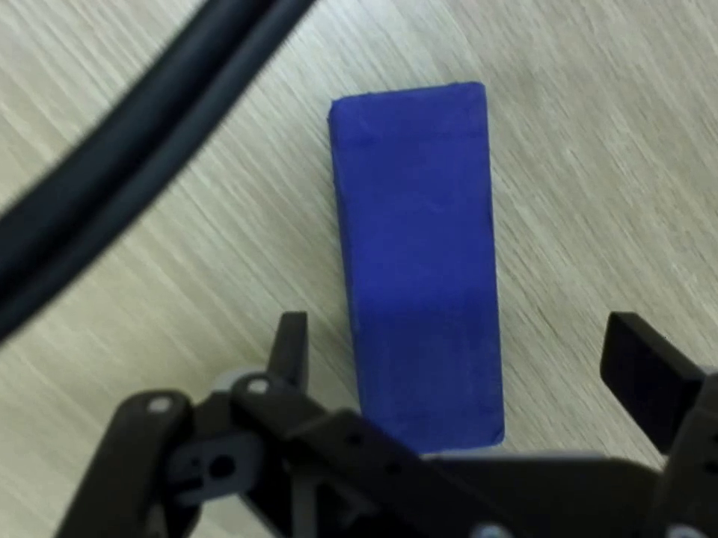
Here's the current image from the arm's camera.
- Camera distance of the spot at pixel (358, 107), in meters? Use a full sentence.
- The distance from the camera to the spot at pixel (358, 107) is 0.168 meters.
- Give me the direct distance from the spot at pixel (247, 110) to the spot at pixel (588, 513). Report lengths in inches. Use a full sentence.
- Measured point to point, the spot at pixel (247, 110) and the spot at pixel (588, 513) are 6.4 inches apart.
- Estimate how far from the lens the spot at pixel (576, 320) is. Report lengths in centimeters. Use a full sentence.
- The camera is separated from the spot at pixel (576, 320) by 21.6 centimeters.
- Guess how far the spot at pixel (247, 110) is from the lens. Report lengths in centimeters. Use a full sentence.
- From where the picture was taken, the spot at pixel (247, 110) is about 19.4 centimeters away.
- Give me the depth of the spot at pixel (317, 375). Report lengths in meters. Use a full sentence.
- The spot at pixel (317, 375) sits 0.215 meters from the camera.
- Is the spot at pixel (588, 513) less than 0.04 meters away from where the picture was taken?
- No
